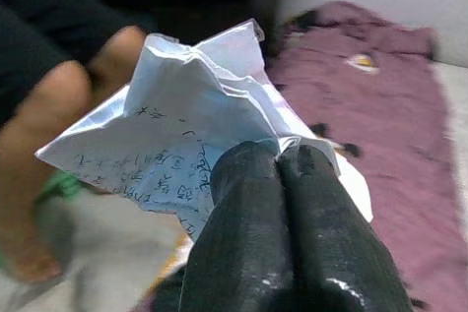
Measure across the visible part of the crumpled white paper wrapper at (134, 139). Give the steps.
Physical span ≈ 6.9 cm
Edge pixels: (38, 150), (302, 121)
Apparent span = sqrt((302 - 38)^2 + (150 - 121)^2) = 266 px
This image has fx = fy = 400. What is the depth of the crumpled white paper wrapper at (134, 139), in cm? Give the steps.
Distance from the camera = focal length * physical span / apparent span = 400 * 6.9 / 266 = 10.4 cm
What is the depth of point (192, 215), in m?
0.122
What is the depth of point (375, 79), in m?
1.030
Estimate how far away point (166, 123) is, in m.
0.104
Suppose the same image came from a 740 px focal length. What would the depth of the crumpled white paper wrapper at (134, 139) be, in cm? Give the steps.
Distance from the camera = focal length * physical span / apparent span = 740 * 6.9 / 266 = 19.2 cm
